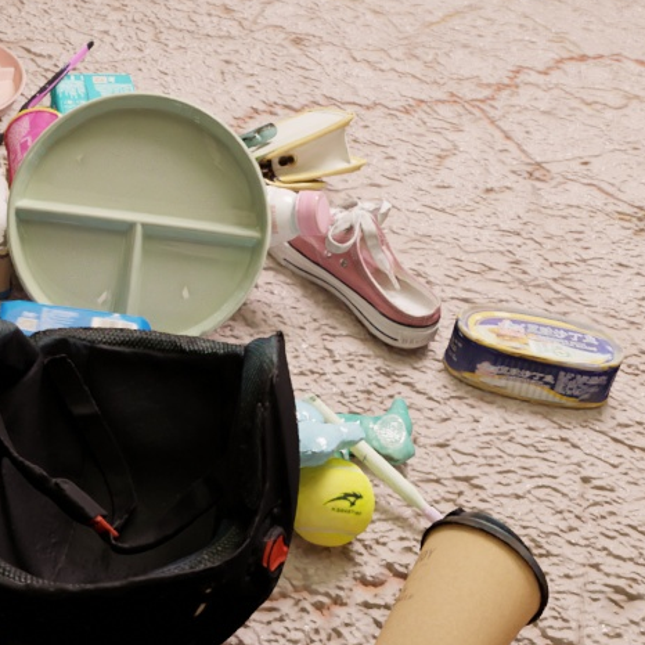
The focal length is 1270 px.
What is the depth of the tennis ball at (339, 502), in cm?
93.3
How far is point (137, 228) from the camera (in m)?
1.09
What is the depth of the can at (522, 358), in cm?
112.1
